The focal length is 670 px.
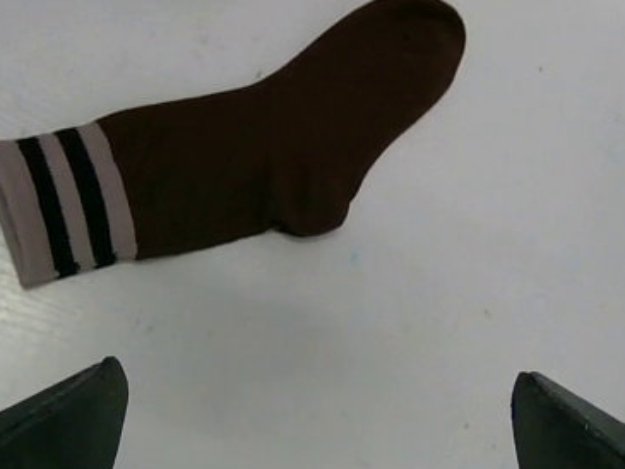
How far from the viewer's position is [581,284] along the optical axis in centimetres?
47.9

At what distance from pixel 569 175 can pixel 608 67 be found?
10.6cm

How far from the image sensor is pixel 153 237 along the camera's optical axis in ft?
1.160

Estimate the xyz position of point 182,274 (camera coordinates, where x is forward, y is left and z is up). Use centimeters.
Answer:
(36.2, 6.9, -2.2)

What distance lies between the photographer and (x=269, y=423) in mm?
364

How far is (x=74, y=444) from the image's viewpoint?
121mm

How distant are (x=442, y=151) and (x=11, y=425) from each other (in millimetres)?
381

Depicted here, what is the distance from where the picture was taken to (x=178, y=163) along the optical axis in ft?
1.200

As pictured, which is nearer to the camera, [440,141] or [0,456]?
[0,456]

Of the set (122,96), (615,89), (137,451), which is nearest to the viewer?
(137,451)

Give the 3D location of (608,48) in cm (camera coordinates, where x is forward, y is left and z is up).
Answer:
(53.8, -23.7, 14.7)

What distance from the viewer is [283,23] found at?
1.373ft

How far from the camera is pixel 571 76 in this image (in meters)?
0.514

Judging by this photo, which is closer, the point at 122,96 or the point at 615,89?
the point at 122,96

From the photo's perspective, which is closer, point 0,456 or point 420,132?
point 0,456

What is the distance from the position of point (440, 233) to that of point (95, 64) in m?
0.227

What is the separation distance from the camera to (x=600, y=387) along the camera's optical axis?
46.7 centimetres

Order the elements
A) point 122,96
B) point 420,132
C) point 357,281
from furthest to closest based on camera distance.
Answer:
1. point 420,132
2. point 357,281
3. point 122,96

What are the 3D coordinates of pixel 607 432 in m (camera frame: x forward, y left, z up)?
(0.101, -0.047, -0.031)

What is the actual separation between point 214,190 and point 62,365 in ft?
0.393

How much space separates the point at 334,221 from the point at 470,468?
0.586 feet

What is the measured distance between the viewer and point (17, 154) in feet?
1.083

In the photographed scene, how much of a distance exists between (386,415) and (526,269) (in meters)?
0.150
